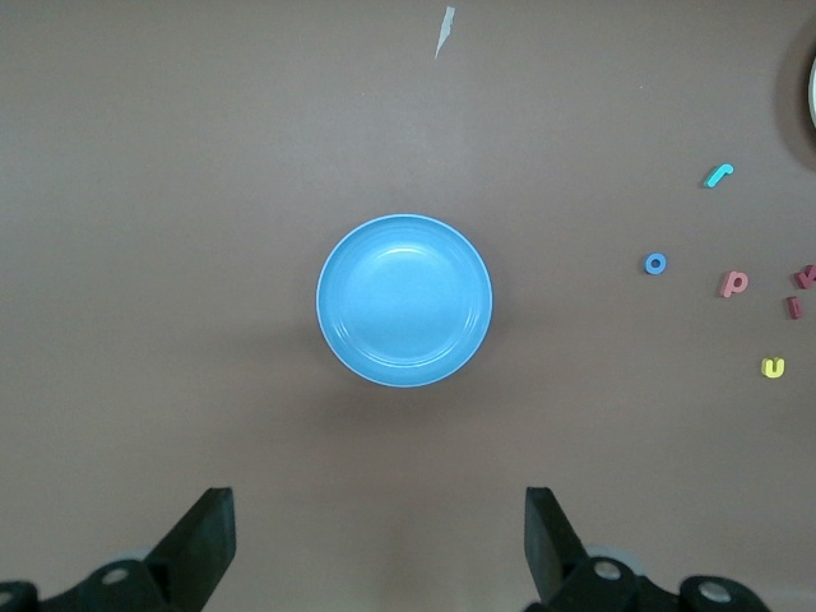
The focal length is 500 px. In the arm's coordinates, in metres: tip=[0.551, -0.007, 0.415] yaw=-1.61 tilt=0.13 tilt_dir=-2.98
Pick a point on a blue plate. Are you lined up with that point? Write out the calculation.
Blue plate: at (404, 301)
Going straight down, the gripper lands at: (393, 290)
Error right in the picture ≈ 0.013 m
Error up in the picture ≈ -0.014 m
Picture right, in the arm's axes = (cos(yaw), sin(yaw)) = (cos(-1.61), sin(-1.61)) = (-0.039, -0.999)
Picture up, in the arm's axes = (-sin(yaw), cos(yaw)) = (0.999, -0.039)
Move = error right · picture right + error up · picture up = 0.013 · (-0.039, -0.999) + (-0.014) · (0.999, -0.039) = (-0.014, -0.012) m
Target = tip + move = (0.551, -0.007) + (-0.014, -0.012) = (0.537, -0.019) m
Distance to move = √((-0.014)² + (-0.012)²) = 0.018 m
Lined up (within 0.02 m)? 0.018 < 0.02, so yes
